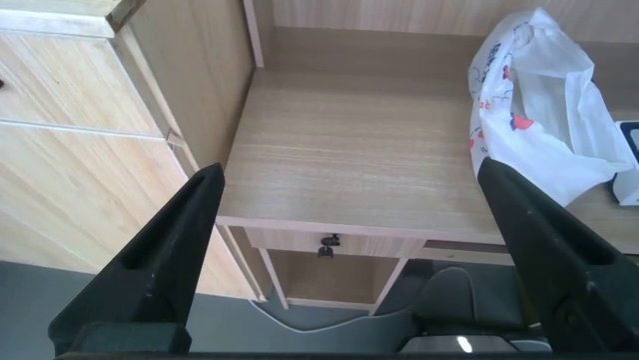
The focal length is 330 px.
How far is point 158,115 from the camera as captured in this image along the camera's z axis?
0.343 meters

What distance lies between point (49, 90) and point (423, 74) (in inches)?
21.26

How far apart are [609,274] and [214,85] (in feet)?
1.508

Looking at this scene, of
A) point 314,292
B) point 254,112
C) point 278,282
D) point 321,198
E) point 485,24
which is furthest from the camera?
point 314,292

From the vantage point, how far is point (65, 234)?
699 mm

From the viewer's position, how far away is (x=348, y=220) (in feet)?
1.388

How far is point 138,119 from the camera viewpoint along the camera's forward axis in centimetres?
34.0

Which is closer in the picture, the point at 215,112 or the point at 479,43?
the point at 215,112

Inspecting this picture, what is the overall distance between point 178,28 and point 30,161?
297 millimetres

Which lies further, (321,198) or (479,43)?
(479,43)

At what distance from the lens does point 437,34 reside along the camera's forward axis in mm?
654

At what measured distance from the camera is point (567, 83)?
480 millimetres

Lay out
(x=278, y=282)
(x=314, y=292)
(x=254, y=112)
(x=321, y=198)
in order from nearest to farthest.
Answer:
1. (x=321, y=198)
2. (x=254, y=112)
3. (x=278, y=282)
4. (x=314, y=292)

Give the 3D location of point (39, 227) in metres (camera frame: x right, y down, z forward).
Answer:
(-0.597, 0.091, 0.691)

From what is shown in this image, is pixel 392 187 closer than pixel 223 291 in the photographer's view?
Yes

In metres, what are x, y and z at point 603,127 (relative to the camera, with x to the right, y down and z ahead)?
(0.386, -0.078, 0.438)

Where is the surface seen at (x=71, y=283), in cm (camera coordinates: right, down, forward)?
(-81.8, 32.6, 107.0)

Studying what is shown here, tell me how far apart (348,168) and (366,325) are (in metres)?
0.684

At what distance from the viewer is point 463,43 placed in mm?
644

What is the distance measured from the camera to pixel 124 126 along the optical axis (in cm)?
35.2

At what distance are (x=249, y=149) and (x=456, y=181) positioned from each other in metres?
0.303

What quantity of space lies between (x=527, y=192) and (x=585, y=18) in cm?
75.1

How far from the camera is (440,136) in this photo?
19.94 inches
